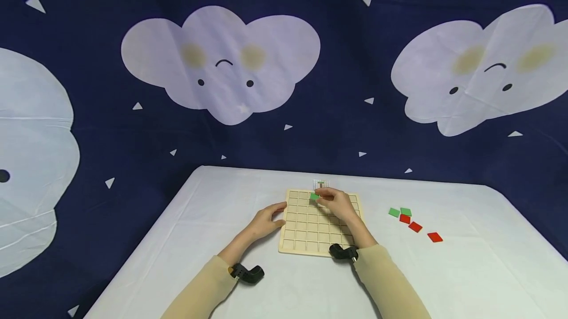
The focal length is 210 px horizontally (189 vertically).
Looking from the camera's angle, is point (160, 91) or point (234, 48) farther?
point (160, 91)

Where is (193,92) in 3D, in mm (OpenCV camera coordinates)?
(-242, -204, 566)

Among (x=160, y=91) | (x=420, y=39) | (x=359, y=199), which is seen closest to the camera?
(x=420, y=39)

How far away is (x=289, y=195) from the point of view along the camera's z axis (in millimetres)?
636

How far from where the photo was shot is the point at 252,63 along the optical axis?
1.618 feet

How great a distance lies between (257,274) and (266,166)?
365 millimetres

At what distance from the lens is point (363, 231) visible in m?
0.466

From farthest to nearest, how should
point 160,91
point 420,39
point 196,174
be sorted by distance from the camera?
point 196,174, point 160,91, point 420,39

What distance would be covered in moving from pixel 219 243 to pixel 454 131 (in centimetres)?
69.3

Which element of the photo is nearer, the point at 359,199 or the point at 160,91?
the point at 160,91

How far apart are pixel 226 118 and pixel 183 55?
0.198 metres

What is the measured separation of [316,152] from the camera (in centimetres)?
66.9

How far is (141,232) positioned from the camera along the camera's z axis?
1.720 ft

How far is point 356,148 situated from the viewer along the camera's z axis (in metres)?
0.646

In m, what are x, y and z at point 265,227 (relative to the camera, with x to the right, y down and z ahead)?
(-0.042, 0.177, 0.496)

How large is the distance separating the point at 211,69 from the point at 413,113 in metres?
0.514

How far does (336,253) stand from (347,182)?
0.937 ft

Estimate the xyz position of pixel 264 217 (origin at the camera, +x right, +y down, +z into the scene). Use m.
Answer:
(-0.045, 0.155, 0.507)

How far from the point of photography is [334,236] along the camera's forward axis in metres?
0.528

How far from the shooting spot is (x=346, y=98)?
0.542 metres

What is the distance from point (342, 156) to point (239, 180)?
0.348m

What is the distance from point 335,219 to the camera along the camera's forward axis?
0.568 metres

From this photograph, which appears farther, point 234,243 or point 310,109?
point 310,109
